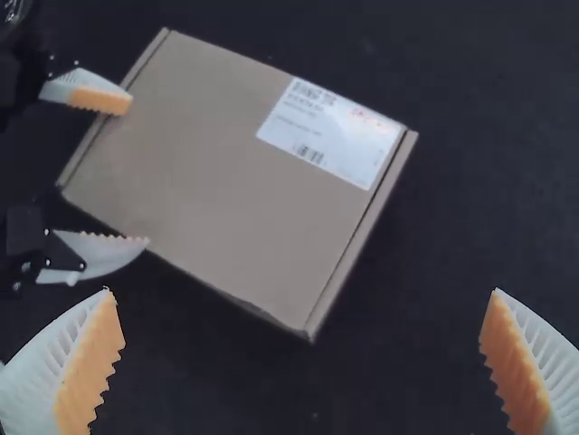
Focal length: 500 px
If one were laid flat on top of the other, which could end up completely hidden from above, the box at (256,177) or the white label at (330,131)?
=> the white label
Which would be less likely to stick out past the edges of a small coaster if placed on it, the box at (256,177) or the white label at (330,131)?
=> the white label
